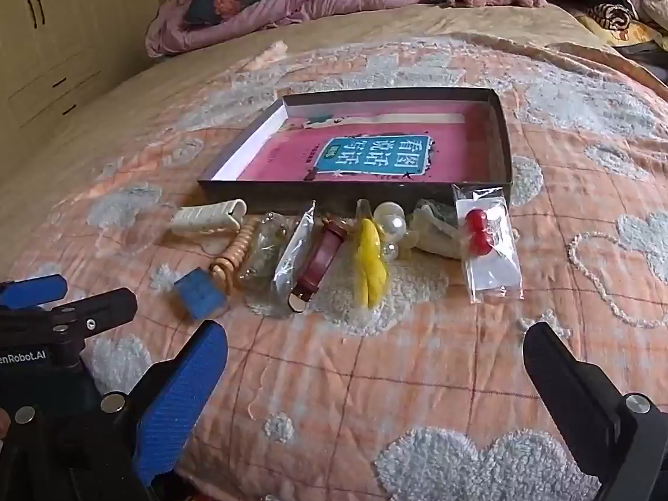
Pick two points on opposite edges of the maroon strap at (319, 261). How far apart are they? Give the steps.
Real size ≈ 7.4 cm
Edges: (294, 311), (338, 225)
Size in pixels = √((338 − 294)² + (311 − 225)²) = 97 px
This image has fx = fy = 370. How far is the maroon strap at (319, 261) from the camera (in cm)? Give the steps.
Distance = focal length × real size / size in pixels = 370 × 7.4 / 97 = 28.2 cm
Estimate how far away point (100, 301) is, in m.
0.14
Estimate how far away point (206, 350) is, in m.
0.10
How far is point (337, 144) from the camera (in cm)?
42.9
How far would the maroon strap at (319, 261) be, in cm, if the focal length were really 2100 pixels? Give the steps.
Distance = focal length × real size / size in pixels = 2100 × 7.4 / 97 = 160.2 cm
